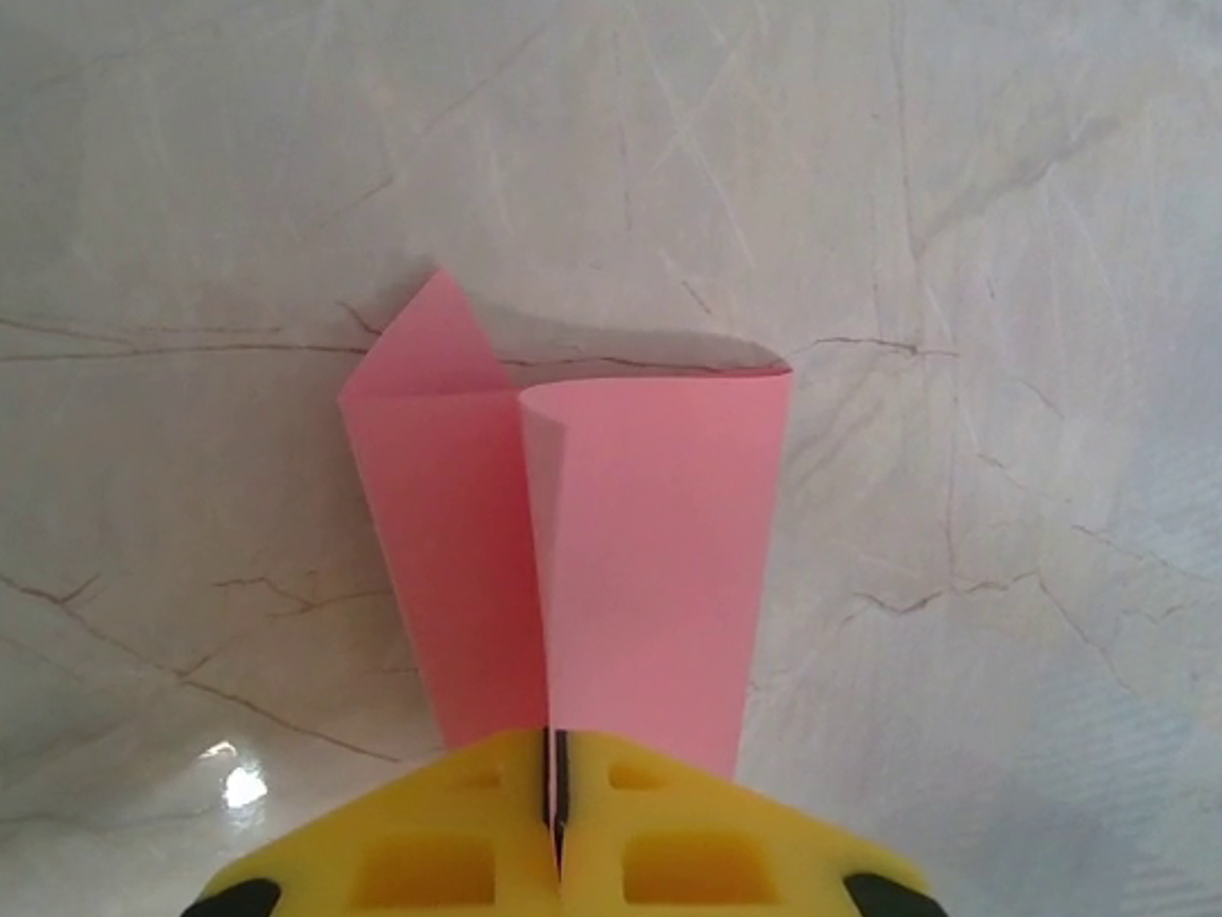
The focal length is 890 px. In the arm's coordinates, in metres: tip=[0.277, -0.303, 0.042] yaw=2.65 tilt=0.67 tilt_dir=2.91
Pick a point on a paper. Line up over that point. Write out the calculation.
Paper: pixel (575, 526)
Spot straight below the gripper: (446, 688)
Gap right in the image ≈ 0.019 m
Gap up in the image ≈ 0.017 m
Image right, in the arm's axes = (cos(yaw), sin(yaw)) = (cos(2.65), sin(2.65)) = (-0.882, 0.472)
Image up, in the arm's axes = (-sin(yaw), cos(yaw)) = (-0.472, -0.882)
Move = gap right · image right + gap up · image up = 0.019 · (-0.882, 0.472) + 0.017 · (-0.472, -0.882) = (-0.025, -0.006) m
Goal = tip + move = (0.277, -0.303) + (-0.025, -0.006) = (0.252, -0.309) m
Length of the move = √((-0.025)² + (-0.006)²) = 0.026 m
Lined up to begin with (within 0.02 m)? 0.026 ≥ 0.02, so no
